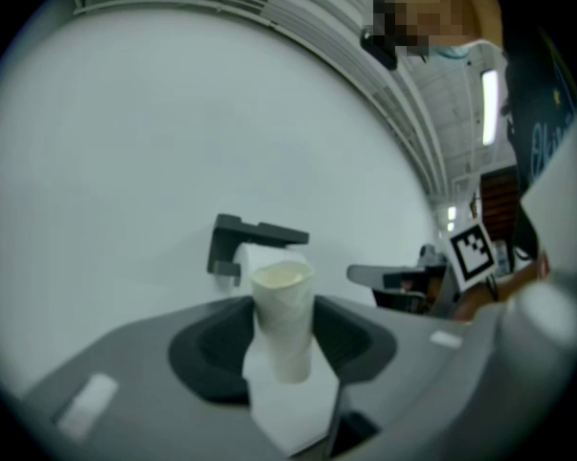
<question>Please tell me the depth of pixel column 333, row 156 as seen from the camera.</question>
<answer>51.3 cm</answer>
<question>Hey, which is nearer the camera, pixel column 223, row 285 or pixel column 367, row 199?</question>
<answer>pixel column 223, row 285</answer>
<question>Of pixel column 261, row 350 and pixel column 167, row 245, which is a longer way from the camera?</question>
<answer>pixel column 261, row 350</answer>
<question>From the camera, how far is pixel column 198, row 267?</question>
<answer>24.2 cm</answer>
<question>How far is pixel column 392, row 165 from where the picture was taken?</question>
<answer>94.2 cm</answer>
